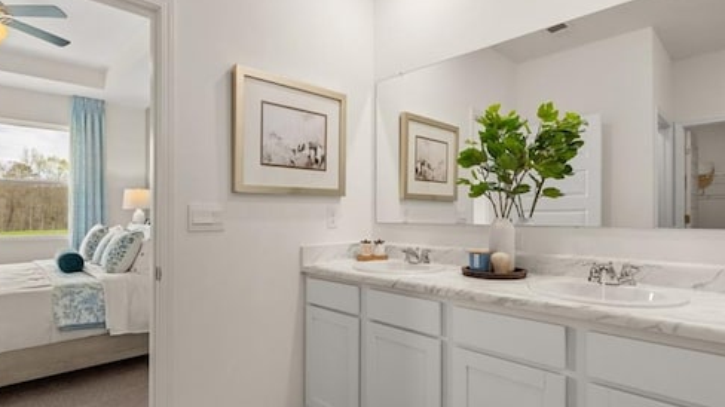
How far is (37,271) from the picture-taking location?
3.40 m

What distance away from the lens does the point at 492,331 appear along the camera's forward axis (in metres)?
1.40

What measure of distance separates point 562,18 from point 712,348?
142 cm

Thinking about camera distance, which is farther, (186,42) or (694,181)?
(186,42)

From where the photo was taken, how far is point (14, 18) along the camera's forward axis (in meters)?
3.06

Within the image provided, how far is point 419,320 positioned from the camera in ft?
5.34

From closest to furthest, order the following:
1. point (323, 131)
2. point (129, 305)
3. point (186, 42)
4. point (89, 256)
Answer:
point (186, 42) < point (323, 131) < point (129, 305) < point (89, 256)

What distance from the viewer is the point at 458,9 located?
2168 mm

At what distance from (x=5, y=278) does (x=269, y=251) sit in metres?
2.50

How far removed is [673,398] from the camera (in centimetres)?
104

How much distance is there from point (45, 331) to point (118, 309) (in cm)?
43

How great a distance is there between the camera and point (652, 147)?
1.58 meters

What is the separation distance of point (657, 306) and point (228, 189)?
5.47ft

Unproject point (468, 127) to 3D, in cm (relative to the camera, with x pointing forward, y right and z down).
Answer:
(210, 54, -39)

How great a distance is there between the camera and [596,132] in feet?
5.59

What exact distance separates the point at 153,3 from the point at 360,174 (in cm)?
133

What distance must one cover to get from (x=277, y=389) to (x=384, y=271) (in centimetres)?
82

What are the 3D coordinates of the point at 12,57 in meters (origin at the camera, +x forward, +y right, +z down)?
(4.20, -3.60, -1.50)

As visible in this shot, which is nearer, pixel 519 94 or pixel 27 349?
pixel 519 94

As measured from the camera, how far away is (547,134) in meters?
1.72

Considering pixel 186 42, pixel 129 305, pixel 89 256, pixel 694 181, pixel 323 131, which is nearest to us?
pixel 694 181

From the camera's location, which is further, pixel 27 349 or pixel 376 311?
pixel 27 349

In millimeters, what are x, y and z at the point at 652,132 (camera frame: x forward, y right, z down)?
(1577, 1106, -268)
